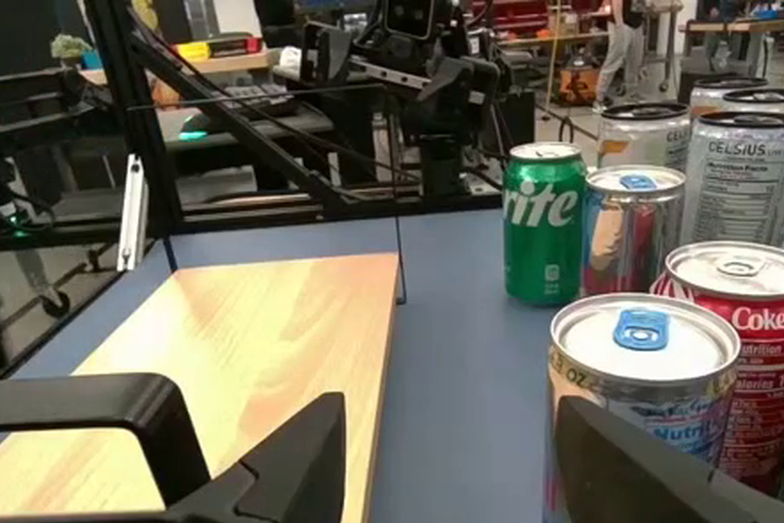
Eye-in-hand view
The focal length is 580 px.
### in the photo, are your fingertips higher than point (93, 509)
yes

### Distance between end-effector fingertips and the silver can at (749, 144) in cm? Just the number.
28.8

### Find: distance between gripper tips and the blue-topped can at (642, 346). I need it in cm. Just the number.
6.6

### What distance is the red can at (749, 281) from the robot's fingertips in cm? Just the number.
15.4

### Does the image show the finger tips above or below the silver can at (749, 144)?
below

